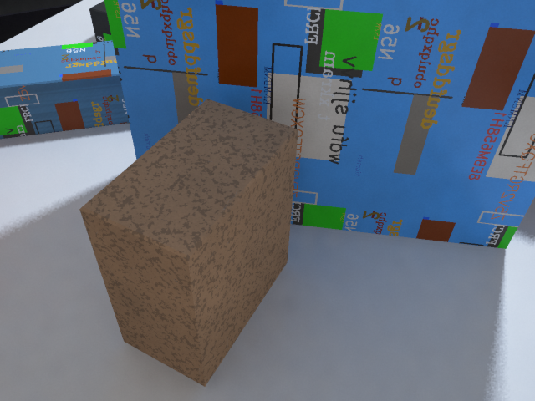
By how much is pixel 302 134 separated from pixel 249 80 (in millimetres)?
34

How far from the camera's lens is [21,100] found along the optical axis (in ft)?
0.967

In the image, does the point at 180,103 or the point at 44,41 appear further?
the point at 44,41

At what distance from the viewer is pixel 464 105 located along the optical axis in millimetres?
202

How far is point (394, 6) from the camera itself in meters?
0.178

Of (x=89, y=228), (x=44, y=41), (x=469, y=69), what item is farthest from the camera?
(x=44, y=41)

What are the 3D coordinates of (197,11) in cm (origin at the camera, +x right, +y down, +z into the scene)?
(-2.6, -7.1, 18.9)

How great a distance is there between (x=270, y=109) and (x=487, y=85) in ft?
0.284

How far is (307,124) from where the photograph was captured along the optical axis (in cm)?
21.8

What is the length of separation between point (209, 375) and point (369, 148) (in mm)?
117

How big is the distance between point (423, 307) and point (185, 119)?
0.134 metres

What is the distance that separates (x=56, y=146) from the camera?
0.305m

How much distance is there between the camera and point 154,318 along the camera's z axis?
0.182m

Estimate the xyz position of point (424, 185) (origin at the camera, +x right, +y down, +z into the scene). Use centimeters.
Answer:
(7.2, -0.7, 23.3)

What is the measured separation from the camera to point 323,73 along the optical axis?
0.200 metres

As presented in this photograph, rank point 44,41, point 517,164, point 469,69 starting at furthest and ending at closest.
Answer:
point 44,41 → point 517,164 → point 469,69

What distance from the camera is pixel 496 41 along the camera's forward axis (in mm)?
182

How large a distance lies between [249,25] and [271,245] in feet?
0.288

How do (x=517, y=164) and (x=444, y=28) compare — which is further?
(x=517, y=164)

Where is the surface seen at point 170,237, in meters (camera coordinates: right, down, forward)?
(-0.029, 0.011, 0.148)

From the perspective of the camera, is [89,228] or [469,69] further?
[469,69]

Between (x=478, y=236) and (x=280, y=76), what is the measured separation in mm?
129

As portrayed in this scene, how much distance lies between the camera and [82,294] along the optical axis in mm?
230
